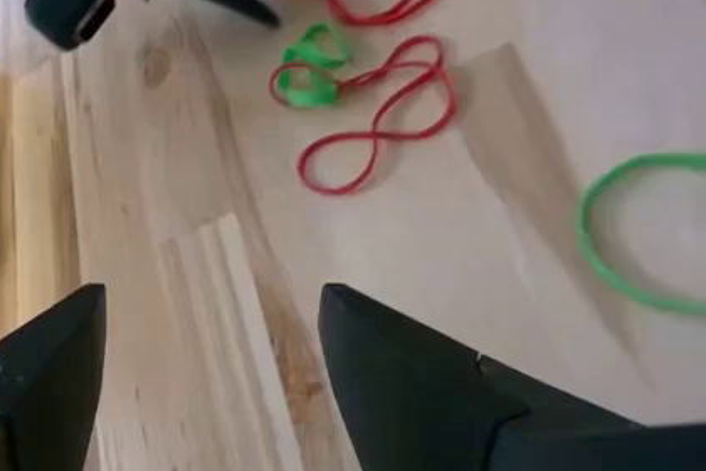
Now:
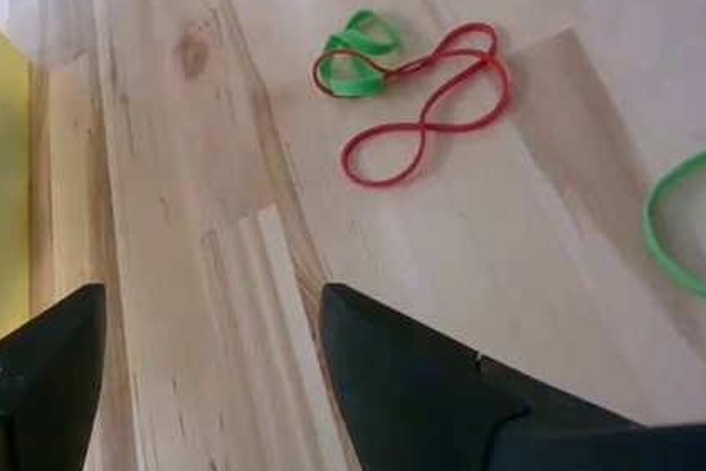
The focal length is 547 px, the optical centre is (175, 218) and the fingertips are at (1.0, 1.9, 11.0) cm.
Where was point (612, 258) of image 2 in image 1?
[550, 260]
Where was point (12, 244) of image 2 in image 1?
out of view
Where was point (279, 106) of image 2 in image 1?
[238, 116]
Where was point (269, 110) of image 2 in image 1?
[228, 119]
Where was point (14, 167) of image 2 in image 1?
out of view
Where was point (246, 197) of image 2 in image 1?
[206, 205]
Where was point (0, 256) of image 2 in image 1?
out of view
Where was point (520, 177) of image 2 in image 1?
[465, 183]
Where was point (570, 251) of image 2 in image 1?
[511, 253]
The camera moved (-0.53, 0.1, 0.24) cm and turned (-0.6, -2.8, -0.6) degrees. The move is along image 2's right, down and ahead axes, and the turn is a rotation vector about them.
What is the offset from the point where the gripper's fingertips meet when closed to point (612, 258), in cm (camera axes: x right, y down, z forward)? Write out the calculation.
Match in image 1: (550, 260)
Lens distortion: small, but there's too little parallax to triangulate reliably
Depth by eye ≈ 16.0 cm
Right of the camera ≈ 13.0 cm
Down from the camera ≈ 1.2 cm
Offset = (right, down, depth) − fingertips = (13.0, 1.2, 16.0) − (1.0, 1.9, 11.0) = (12.0, -0.7, 5.0) cm
Between the fingers? no
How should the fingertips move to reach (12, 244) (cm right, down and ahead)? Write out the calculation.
Match in image 1: out of view, so can't triangulate
Depth by eye ≈ 30.2 cm
Right of the camera = (x − centre x) × depth ÷ focal length = (12 − 175) × 30.2 ÷ 547 = -9.0 cm
Down from the camera = (y − centre y) × depth ÷ focal length = (244 − 218) × 30.2 ÷ 547 = 1.4 cm
Offset = (right, down, depth) − fingertips = (-9.0, 1.4, 30.2) − (1.0, 1.9, 11.0) = (-10.0, -0.5, 19.2) cm
Between the fingers? no
